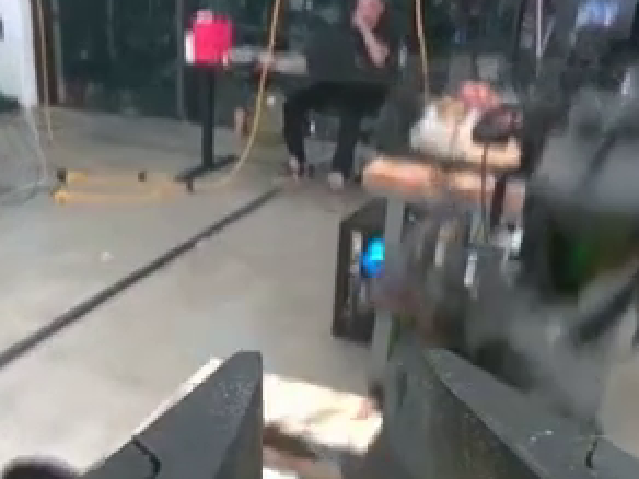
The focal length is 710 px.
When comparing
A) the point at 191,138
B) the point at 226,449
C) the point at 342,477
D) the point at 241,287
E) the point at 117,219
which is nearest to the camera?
the point at 226,449

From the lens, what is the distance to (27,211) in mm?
4219

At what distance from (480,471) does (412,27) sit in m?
5.18

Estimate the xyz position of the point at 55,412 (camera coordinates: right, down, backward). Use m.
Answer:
(-0.869, 0.569, -2.273)

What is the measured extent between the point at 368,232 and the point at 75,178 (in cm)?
298.7

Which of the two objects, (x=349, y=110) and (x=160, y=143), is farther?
(x=160, y=143)

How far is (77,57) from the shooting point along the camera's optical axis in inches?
226.21

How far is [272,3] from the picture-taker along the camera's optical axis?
17.098 feet

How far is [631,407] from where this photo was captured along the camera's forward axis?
8.138 ft

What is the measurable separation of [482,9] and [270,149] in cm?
182.2

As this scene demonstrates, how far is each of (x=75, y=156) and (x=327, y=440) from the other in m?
5.14

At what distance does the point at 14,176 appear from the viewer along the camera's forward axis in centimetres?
486.5

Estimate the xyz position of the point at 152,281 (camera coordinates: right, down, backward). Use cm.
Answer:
(-80.1, 19.9, -334.2)

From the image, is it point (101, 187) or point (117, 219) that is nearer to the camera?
point (117, 219)

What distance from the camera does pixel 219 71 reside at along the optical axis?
17.156ft

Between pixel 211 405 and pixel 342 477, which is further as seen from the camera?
pixel 342 477

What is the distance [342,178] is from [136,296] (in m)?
2.23

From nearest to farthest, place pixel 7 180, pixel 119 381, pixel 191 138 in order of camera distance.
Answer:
1. pixel 119 381
2. pixel 7 180
3. pixel 191 138

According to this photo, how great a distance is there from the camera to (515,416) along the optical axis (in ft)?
0.27

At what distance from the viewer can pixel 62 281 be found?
10.767 ft

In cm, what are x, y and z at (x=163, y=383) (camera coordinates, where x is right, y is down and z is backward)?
(-55.7, 51.2, -247.6)

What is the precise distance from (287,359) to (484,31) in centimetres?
311.4

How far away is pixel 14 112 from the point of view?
554.2cm
